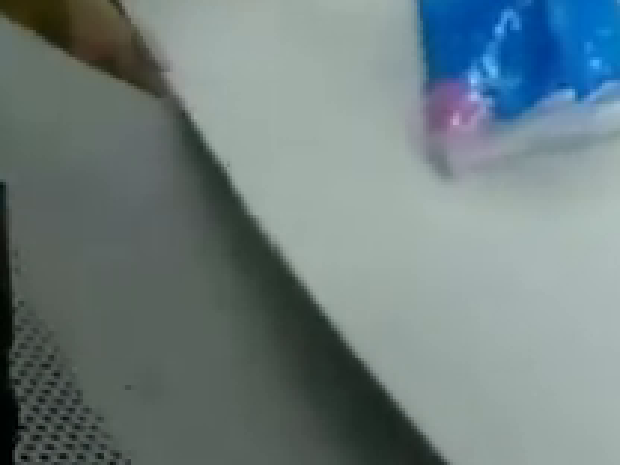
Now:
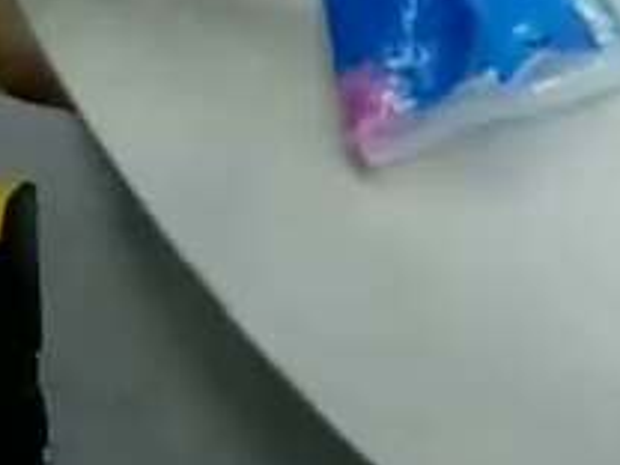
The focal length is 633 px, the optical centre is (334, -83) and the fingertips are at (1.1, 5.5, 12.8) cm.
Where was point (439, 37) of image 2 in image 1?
[524, 63]
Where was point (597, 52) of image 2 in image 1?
out of view
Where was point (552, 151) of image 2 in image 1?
[614, 171]
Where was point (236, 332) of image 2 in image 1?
[313, 307]
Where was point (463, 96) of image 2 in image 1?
[538, 116]
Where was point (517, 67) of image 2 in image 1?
[588, 95]
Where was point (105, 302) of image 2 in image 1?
[186, 269]
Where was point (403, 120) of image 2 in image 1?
[484, 133]
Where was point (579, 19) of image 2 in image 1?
out of view
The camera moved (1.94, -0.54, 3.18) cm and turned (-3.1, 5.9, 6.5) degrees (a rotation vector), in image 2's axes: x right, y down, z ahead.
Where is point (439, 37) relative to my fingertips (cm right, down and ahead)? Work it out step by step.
Match in image 1: (524, 63)
Lens distortion: too large to triangulate
Depth: about 21.6 cm
Right of the camera: about 3.7 cm
Down from the camera: about 4.2 cm
Offset = (right, down, depth) - fingertips = (3.7, 4.2, 21.6) - (1.1, 5.5, 12.8) = (2.6, -1.3, 8.8) cm
Between the fingers? no
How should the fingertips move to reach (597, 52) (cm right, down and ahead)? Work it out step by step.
Match in image 1: out of view, so can't triangulate
Depth: about 19.2 cm
Right of the camera: about 8.6 cm
Down from the camera: about 4.4 cm
Offset = (right, down, depth) - fingertips = (8.6, 4.4, 19.2) - (1.1, 5.5, 12.8) = (7.5, -1.1, 6.4) cm
Between the fingers? no
